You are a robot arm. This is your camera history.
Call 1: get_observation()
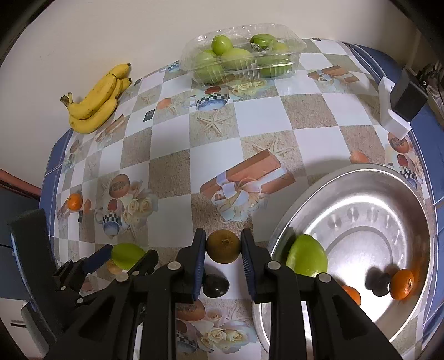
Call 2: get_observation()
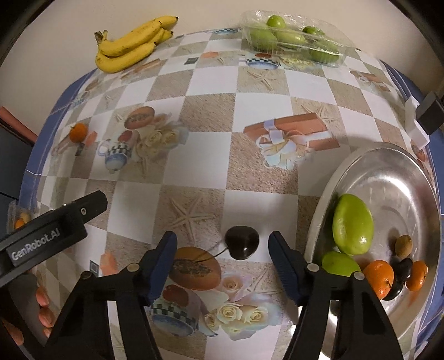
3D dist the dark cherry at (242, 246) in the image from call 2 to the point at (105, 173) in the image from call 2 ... 19.3 centimeters
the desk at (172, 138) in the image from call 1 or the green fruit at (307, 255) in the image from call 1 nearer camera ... the green fruit
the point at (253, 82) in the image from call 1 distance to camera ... 22.2 centimeters
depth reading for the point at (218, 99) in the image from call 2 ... 18.7 centimeters
